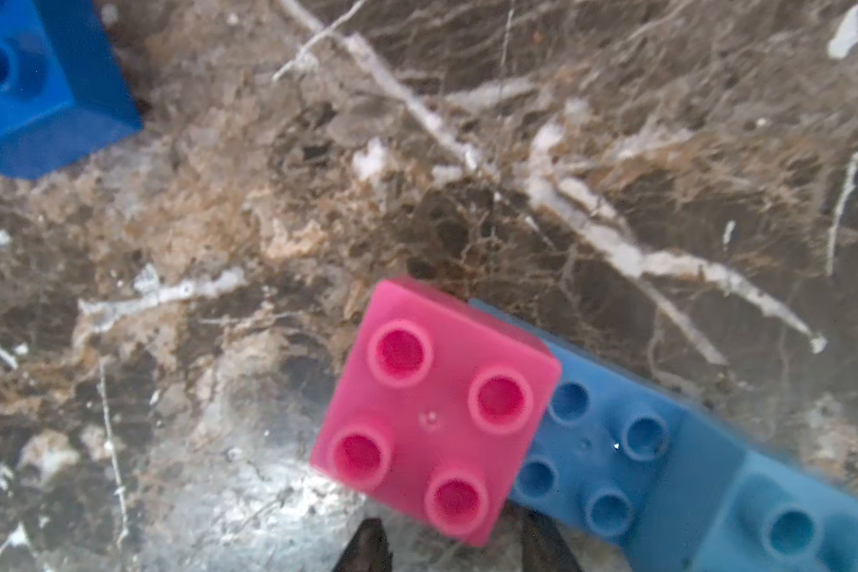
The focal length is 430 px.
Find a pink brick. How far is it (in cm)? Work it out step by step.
Position in the image: (446, 383)
Edge pixels: (344, 369), (526, 449)
Apparent size = √((526 − 344)² + (449 − 369)²) = 199 px
True size ≈ 3.2 cm
Depth = focal length × true size ÷ apparent size = 430 × 3.2 ÷ 199 = 6.9 cm
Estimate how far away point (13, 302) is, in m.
0.107
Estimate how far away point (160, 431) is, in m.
0.109
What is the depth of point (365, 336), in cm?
6.9
